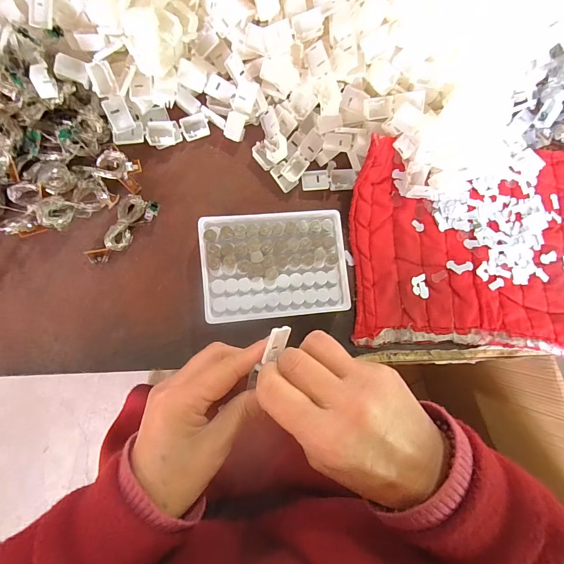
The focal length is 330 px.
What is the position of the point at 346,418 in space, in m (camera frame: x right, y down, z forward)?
(0.034, 0.071, 0.174)

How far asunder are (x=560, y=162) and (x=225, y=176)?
377 millimetres

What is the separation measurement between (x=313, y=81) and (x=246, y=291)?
0.204 m

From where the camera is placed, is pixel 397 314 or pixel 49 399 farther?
pixel 49 399

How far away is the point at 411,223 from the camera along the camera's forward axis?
349 millimetres

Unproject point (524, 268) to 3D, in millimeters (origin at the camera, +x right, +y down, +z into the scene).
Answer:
(260, -15, 356)

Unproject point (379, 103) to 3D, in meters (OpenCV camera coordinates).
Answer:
(0.093, -0.171, 0.319)

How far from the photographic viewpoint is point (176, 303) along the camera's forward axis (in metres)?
0.317

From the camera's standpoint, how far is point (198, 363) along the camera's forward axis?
22.7cm

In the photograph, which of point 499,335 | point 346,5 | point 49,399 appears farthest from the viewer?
point 49,399

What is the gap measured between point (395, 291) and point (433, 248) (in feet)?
0.212

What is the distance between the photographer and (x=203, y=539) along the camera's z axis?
230mm

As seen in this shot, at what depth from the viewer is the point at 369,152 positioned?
315mm

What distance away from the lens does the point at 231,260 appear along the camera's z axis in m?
0.294

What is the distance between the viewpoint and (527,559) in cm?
18.4

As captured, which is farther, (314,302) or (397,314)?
(397,314)

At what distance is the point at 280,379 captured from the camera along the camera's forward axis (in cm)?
19.2

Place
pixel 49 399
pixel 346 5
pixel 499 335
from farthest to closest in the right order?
pixel 49 399 → pixel 499 335 → pixel 346 5

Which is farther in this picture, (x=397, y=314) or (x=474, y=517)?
(x=397, y=314)

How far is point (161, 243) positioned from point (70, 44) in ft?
0.601

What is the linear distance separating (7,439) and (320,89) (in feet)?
4.018

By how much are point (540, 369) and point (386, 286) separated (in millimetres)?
501

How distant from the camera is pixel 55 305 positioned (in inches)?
12.00
